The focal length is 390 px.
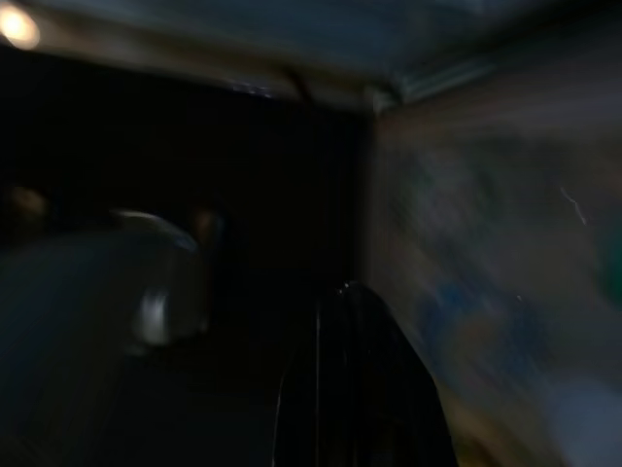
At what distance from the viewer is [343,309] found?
0.290ft

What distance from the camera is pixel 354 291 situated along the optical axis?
3.77 inches
